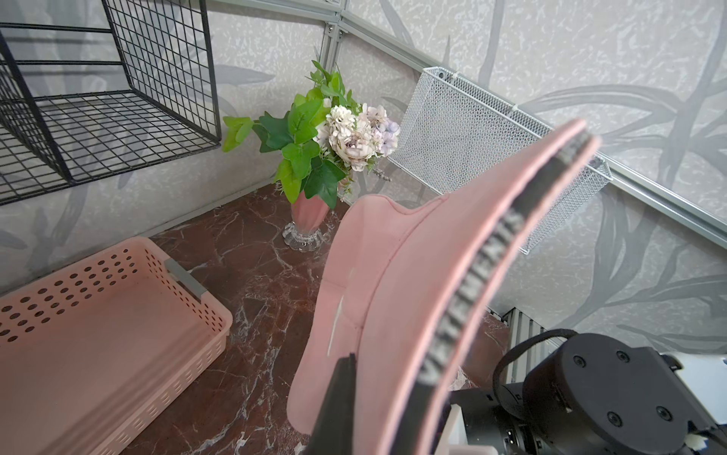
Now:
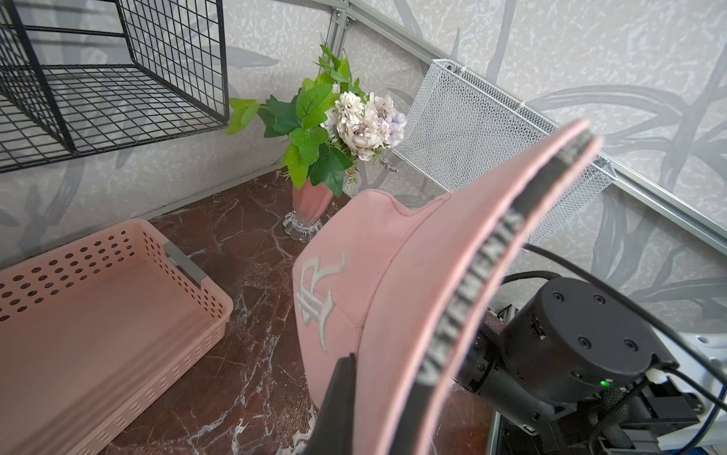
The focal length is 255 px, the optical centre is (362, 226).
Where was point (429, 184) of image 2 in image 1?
[427, 189]
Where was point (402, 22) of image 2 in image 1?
[393, 32]
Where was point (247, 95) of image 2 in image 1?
[244, 111]
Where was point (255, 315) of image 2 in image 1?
[256, 327]
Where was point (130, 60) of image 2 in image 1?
[127, 86]
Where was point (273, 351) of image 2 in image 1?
[274, 363]
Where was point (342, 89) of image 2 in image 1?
[333, 103]
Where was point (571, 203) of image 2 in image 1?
[570, 203]
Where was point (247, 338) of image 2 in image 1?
[247, 350]
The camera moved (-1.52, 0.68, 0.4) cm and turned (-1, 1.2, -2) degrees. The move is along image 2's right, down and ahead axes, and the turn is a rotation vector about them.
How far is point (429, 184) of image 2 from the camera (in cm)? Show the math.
Match in image 1: (427, 189)
Lens distortion: small
Without the rotation = (427, 189) rotated by (1, -1.2, 2) degrees = (423, 187)
Shift in x = 423 - 429 = -6 px, too small to triangulate
Estimated depth: about 67.9 cm
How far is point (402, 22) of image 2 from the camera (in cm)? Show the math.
Match in image 1: (393, 32)
Lens distortion: small, but non-square pixels can throw off triangulation
Estimated depth: about 55.9 cm
